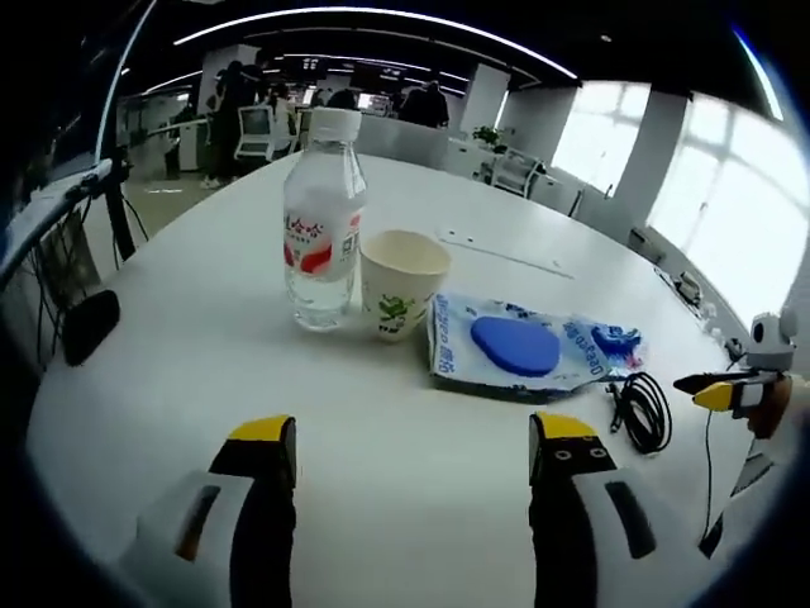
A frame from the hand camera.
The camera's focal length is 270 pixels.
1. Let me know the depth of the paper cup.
Approximately 19.0cm.
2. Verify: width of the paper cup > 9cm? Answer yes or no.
no
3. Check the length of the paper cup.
Approximately 8.3cm.
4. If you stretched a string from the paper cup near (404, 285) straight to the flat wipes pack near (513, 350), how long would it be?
Around 13.0cm, point to point.
